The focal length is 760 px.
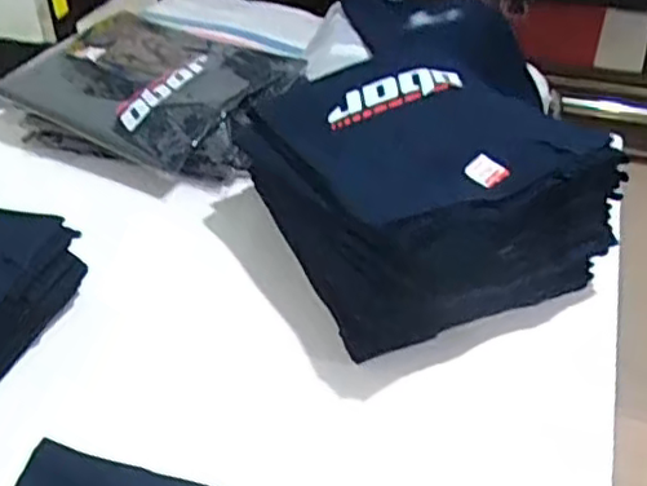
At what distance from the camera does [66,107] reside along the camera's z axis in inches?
41.19

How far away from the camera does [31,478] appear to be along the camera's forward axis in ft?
2.10

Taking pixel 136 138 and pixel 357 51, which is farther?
pixel 357 51

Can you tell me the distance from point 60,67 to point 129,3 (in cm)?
123.2

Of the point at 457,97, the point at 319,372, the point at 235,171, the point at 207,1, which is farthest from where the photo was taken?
the point at 207,1

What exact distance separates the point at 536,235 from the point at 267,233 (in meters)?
0.36

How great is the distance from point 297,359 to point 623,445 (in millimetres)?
1108

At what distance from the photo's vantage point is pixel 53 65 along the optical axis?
3.643 feet

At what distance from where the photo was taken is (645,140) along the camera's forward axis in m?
2.23

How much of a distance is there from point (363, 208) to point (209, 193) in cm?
27.7

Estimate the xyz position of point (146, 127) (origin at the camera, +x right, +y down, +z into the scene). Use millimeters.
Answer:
(-236, -154, 1013)

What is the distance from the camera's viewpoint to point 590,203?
0.79 m

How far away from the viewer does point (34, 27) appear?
6.086ft

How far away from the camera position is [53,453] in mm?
680

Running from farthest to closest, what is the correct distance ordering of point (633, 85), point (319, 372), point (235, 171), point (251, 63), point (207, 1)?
point (633, 85) > point (207, 1) > point (251, 63) > point (235, 171) > point (319, 372)

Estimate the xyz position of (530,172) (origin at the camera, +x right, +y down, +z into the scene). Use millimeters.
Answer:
(210, -72, 782)

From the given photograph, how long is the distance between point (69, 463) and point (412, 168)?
0.44 meters

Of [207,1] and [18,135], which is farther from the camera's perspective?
[207,1]

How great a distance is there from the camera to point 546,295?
84.0 cm

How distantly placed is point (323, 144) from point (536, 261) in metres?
0.26

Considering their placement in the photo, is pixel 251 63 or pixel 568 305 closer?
pixel 568 305

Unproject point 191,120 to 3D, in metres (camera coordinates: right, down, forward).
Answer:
(-0.175, -0.162, 1.011)

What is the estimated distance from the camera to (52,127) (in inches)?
41.68
